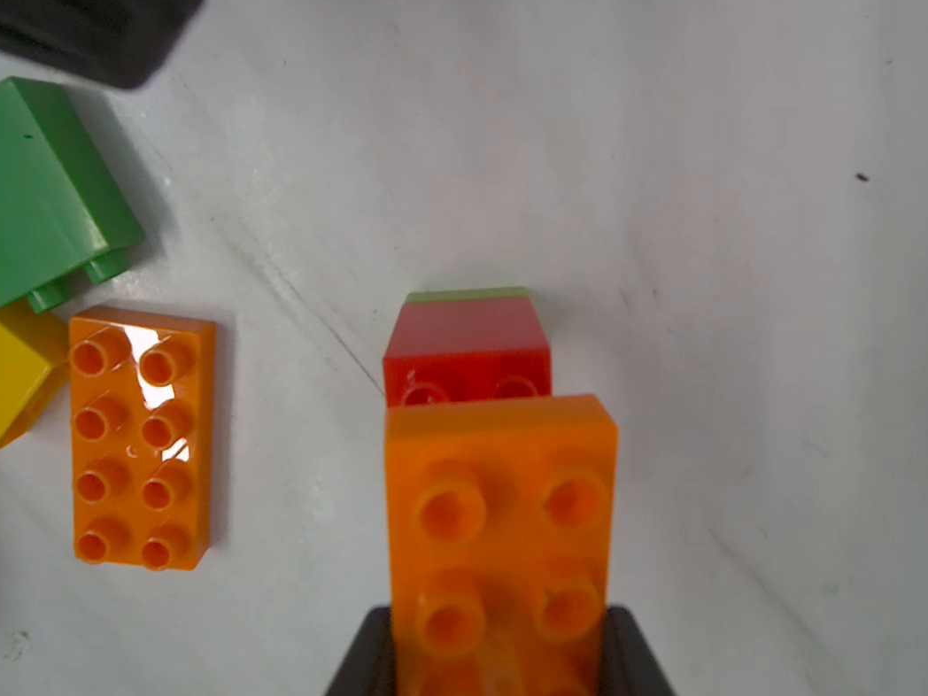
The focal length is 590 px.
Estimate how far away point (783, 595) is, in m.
0.182
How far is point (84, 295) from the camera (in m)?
0.151
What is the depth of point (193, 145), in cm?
14.4
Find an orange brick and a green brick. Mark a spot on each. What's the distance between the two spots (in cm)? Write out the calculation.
Orange brick: at (499, 472), depth: about 7.7 cm
Green brick: at (10, 173), depth: about 12.9 cm
Offset in the image plane: about 11.6 cm
Depth offset = 12.9 - 7.7 = 5.2 cm
Total distance = sqrt(offset in the image plane^2 + depth offset^2) = sqrt(11.6^2 + 5.2^2) = 12.7 cm
